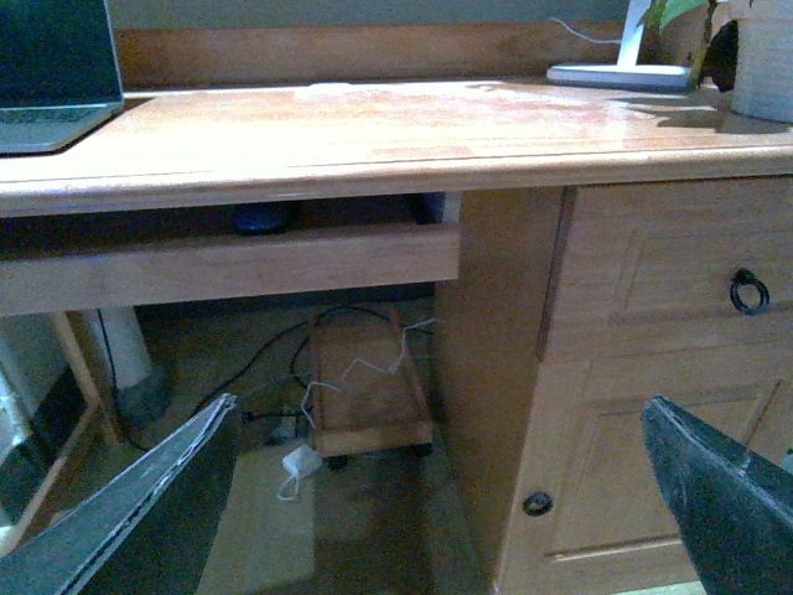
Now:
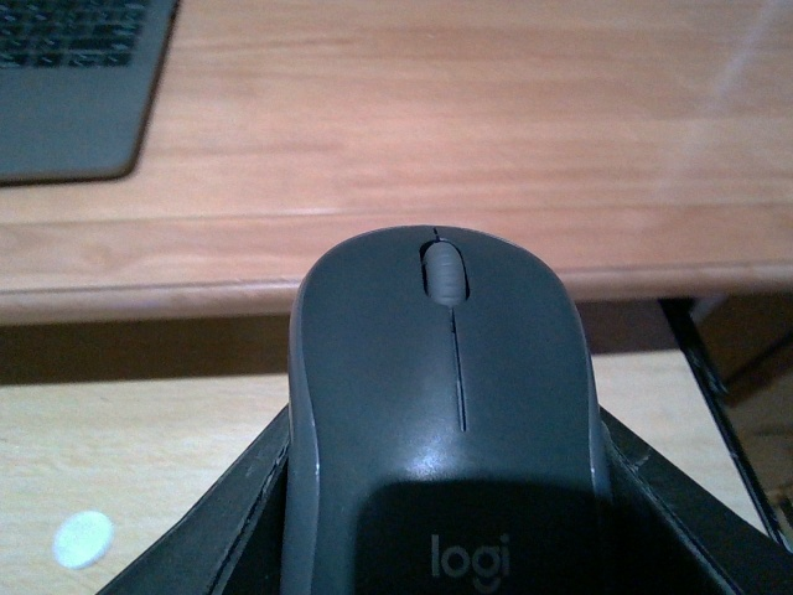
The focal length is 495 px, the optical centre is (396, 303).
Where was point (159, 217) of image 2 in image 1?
[67, 163]
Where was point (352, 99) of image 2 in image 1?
[213, 131]
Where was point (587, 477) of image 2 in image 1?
on the gripper
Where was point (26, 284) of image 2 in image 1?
out of view
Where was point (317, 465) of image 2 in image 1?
moved
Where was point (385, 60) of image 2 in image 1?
[245, 121]
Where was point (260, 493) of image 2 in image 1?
on the gripper
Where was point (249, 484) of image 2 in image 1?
on the gripper
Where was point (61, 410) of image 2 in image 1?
out of view
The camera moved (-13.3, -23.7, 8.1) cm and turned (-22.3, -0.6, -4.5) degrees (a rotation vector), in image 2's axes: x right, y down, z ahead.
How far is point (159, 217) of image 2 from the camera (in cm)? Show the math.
Same point in image 1: (67, 163)
Lens distortion: small
Corrected for the turn = (67, 163) rotated by (22.3, 0.6, 4.5) degrees = (22, -117)
Disparity in y = -117 - 217 = -334 px
Pixels from centre = -117 - 303 = -420 px
Depth = (focal length * move down - pixels from centre * move ahead) / disparity = (495 * (-23.7) - (-420) * 8.1) / (-334) = (-11731.5 - (-3402)) / (-334) = -8329.5 / (-334) = 24.9 cm
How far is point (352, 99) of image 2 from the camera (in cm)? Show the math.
Same point in image 1: (213, 131)
Lens distortion: small
Corrected for the turn = (213, 131) rotated by (22.3, 0.6, 4.5) degrees = (198, -152)
Disparity in y = -152 - 99 = -251 px
Pixels from centre = -152 - 303 = -455 px
Depth = (focal length * move down - pixels from centre * move ahead) / disparity = (495 * (-23.7) - (-455) * 8.1) / (-251) = (-11731.5 - (-3685.5)) / (-251) = -8046 / (-251) = 32.1 cm
